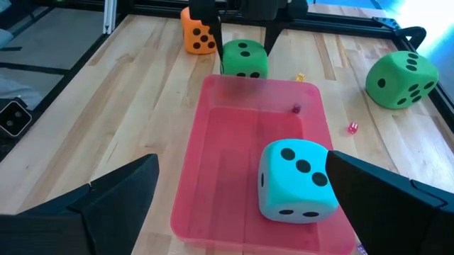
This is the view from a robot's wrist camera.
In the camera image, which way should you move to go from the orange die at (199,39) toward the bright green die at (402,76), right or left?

right

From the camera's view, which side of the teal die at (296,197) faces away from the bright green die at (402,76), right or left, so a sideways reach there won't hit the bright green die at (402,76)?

left

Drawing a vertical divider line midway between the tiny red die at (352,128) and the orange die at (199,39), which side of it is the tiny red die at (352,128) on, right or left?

right

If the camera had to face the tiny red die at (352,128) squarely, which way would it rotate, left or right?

right

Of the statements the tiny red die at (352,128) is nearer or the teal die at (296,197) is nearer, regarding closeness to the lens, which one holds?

the teal die is nearer

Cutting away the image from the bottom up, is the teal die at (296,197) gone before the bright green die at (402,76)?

yes

